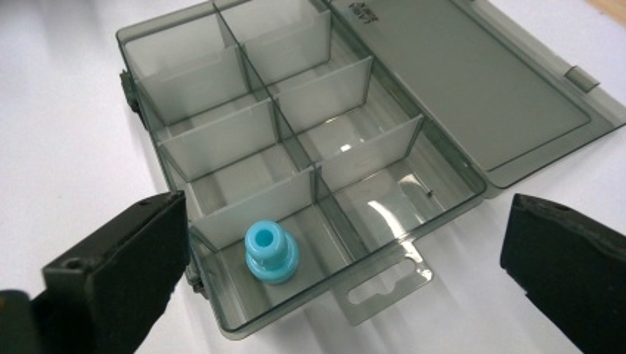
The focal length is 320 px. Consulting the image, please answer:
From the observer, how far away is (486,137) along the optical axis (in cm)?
20.2

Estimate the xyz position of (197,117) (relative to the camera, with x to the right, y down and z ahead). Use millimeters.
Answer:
(-78, -41, 217)

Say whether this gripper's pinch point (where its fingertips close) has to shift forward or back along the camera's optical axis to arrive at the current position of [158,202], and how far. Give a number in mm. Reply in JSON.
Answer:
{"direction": "back", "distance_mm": 35}

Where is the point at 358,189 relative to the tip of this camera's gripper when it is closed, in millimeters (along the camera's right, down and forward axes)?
(18, -1, 77)

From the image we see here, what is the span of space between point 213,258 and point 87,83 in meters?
0.172

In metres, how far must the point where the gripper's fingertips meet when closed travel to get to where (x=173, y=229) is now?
0.055

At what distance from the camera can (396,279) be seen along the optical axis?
166mm

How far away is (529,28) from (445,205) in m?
0.181

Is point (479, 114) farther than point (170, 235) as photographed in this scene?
Yes

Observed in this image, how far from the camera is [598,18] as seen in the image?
0.257m

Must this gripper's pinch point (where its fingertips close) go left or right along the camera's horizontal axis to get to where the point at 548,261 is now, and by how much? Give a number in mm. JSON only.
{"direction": "right", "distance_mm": 46}

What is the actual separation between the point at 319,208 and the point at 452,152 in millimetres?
76

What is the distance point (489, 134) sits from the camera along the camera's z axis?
0.666 ft

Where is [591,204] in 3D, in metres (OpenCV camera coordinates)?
(0.162, 0.015, 0.184)

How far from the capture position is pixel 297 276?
167 millimetres

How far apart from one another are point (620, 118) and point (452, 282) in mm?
160

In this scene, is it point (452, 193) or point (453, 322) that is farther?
point (452, 193)

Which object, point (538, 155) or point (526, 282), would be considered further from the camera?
point (538, 155)

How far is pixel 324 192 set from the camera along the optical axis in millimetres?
154

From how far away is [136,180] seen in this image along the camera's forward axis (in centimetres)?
19.6

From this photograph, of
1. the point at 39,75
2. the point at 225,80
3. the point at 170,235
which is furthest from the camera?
the point at 39,75

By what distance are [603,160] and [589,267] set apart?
18.3 cm

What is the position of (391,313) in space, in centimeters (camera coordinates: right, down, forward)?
(4.0, 6.8, 15.9)

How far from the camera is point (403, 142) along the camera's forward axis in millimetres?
178

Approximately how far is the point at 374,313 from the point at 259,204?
0.070 m

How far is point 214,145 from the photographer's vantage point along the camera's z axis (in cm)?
17.8

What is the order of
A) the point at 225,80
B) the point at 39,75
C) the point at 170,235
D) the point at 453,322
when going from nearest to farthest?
the point at 170,235 → the point at 453,322 → the point at 225,80 → the point at 39,75
